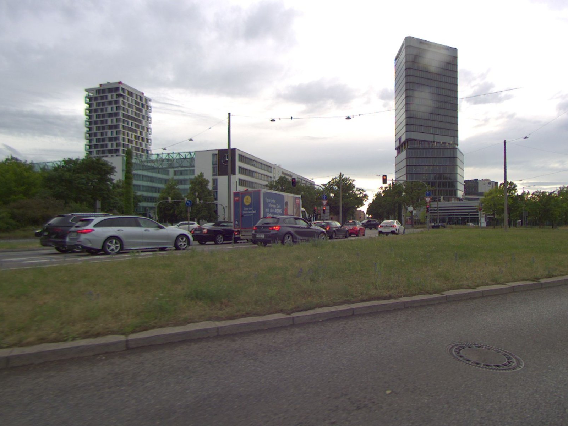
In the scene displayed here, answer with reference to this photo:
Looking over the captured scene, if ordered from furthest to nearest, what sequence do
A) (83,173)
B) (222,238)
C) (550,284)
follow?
(83,173) > (222,238) > (550,284)

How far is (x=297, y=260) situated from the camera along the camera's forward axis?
8.28 metres

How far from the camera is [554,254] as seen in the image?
1084 centimetres

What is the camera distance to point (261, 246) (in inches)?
436

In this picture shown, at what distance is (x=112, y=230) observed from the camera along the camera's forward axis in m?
13.4

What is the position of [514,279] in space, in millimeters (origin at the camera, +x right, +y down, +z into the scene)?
(4816, 1333, 6968)

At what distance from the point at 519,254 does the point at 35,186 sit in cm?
7398

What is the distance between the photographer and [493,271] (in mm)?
7654

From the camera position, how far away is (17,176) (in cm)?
6341

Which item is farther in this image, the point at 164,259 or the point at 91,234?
the point at 91,234

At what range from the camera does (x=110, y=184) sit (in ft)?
201

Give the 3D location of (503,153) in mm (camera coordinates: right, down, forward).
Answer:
(29505, -7663, 45126)

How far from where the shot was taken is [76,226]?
13.0 metres

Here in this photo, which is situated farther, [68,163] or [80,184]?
[80,184]

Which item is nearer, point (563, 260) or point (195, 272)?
point (195, 272)

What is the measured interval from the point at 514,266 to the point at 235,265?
6818mm

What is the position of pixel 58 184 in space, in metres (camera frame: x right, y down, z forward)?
(-35.26, -4.24, 57.56)

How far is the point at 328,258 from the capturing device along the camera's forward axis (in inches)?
341

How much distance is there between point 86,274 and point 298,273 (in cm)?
383

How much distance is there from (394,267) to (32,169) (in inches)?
2991

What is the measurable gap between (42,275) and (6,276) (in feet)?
1.73

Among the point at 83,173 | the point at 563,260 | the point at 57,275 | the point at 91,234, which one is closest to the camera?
the point at 57,275

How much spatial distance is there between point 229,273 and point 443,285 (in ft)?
13.4
